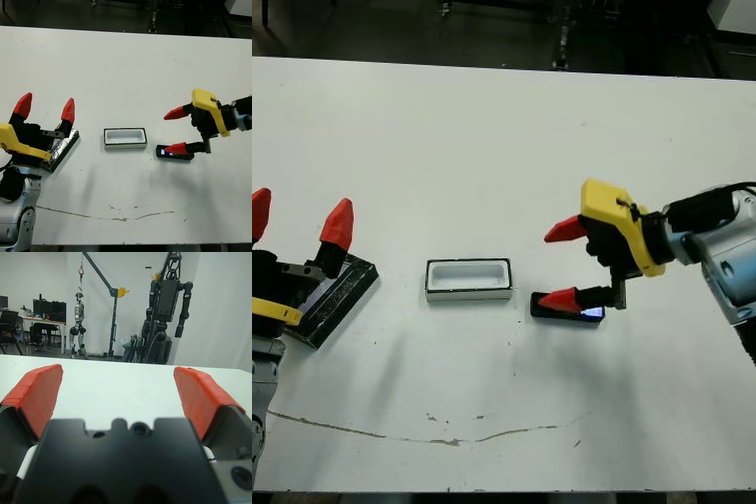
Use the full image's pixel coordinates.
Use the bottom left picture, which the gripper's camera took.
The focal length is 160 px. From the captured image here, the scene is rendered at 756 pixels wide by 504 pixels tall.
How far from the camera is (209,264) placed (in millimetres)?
2302

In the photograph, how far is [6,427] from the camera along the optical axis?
6.8 centimetres

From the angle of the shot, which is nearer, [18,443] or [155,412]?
[18,443]

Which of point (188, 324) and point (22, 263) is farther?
point (22, 263)

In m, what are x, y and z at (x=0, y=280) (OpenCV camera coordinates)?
(-2.935, -2.288, 3.591)

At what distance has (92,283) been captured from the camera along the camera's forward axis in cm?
287.0

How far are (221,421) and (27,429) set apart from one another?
0.098 meters

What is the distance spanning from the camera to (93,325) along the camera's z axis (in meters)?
3.115

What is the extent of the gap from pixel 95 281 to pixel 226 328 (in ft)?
7.733

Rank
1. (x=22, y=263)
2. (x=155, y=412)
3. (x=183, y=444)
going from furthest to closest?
(x=22, y=263)
(x=155, y=412)
(x=183, y=444)

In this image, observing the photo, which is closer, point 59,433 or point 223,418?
point 59,433

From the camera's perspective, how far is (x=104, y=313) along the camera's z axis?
3.051 m

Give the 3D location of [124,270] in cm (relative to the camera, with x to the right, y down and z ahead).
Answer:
(-3.6, -194.6, 293.5)

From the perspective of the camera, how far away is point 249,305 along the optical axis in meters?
2.566

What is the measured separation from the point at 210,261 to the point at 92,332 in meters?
2.179

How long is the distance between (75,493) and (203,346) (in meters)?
2.966

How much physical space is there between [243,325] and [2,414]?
335.3cm

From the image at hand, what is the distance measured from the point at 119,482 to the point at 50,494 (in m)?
0.018

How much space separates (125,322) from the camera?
3.168m

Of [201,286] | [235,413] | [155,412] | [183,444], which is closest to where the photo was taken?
[183,444]

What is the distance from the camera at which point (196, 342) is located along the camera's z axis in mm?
2611

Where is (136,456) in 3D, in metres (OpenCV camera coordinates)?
(0.003, 0.023, 0.046)

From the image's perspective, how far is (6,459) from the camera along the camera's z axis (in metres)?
0.066
